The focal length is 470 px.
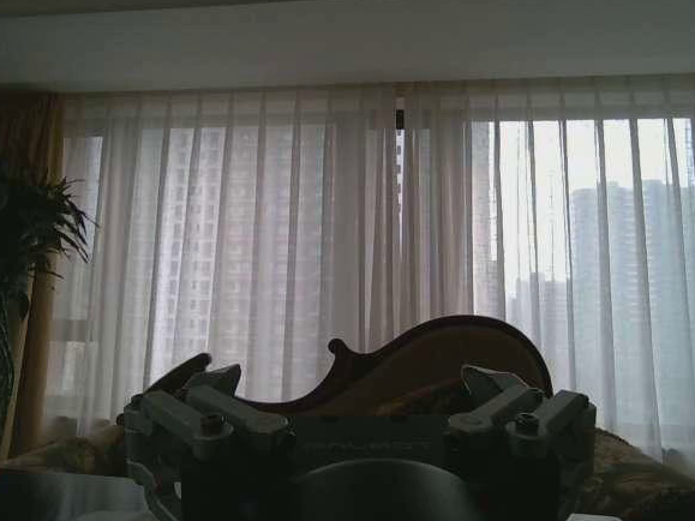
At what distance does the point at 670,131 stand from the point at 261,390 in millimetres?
2504

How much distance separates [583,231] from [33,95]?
3.126m

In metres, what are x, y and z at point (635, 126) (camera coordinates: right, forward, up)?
(1.498, 2.490, 0.698)

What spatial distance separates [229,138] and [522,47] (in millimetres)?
1554

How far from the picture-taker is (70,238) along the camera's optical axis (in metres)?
2.172

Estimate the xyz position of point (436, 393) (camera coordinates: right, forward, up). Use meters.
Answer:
(0.290, 1.545, -0.434)

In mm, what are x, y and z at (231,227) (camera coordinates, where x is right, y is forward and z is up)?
(-640, 2564, 183)

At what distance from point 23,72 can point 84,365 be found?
1573 millimetres

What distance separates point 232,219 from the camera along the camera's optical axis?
8.433ft

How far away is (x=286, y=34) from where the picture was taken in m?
1.983

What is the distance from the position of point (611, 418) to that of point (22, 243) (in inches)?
109.77

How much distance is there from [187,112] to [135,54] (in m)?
0.548

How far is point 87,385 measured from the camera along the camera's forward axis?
8.284 feet

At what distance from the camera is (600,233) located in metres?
2.420

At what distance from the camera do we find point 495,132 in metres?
2.560

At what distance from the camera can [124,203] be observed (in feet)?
8.716

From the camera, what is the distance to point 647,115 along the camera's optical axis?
249.7 cm

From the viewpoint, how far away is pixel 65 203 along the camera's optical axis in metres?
2.019
